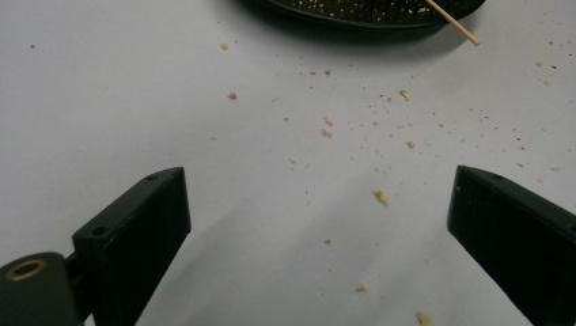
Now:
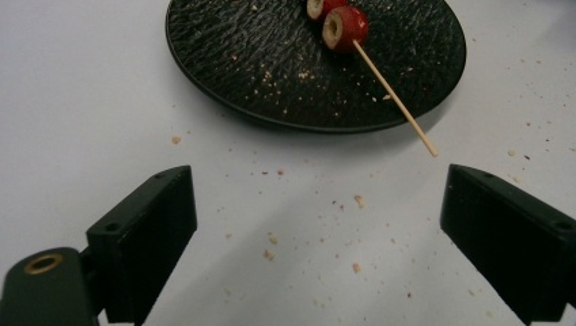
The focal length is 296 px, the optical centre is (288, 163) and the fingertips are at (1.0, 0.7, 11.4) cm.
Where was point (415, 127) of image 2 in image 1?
[456, 25]
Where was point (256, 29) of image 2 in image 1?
out of view
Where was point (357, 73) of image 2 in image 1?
out of view
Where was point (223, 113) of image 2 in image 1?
[268, 26]
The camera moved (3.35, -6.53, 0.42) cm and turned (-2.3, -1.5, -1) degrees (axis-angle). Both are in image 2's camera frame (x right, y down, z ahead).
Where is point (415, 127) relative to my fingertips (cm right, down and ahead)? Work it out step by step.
Same point in image 1: (456, 25)
Lens distortion: small
Corrected for the turn = (456, 25) rotated by (2.3, 1.5, 1) degrees = (472, 11)
Parallax in y = 11 − 127 = -116 px
Pixels from centre = 11 − 163 = -152 px
Depth = (focal length × move down − pixels from centre × move ahead) / parallax = (296 × (-6.53) − (-152) × 0.42) / (-116) = (-1932.88 − (-63.84)) / (-116) = -1869.04 / (-116) = 16.1 cm
Right of the camera = (x − centre x) × depth / focal length = (415 − 288) × 16.1 / 296 = 6.9 cm
Down from the camera = (y − centre y) × depth / focal length = (127 − 163) × 16.1 / 296 = -2.0 cm
Offset = (right, down, depth) − fingertips = (6.9, -2.0, 16.1) − (1.0, 0.7, 11.4) = (5.9, -2.7, 4.7) cm
If I closed now, would that point be between the fingertips? no
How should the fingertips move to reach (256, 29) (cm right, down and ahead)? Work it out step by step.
Same point in image 1: out of view, so can't triangulate
Estimated depth ≈ 21.4 cm
Right of the camera = (x − centre x) × depth / focal length = (256 − 288) × 21.4 / 296 = -2.3 cm
Down from the camera = (y − centre y) × depth / focal length = (29 − 163) × 21.4 / 296 = -9.7 cm
Offset = (right, down, depth) − fingertips = (-2.3, -9.7, 21.4) − (1.0, 0.7, 11.4) = (-3.3, -10.4, 10.0) cm
If I closed now, would that point be between the fingertips? no
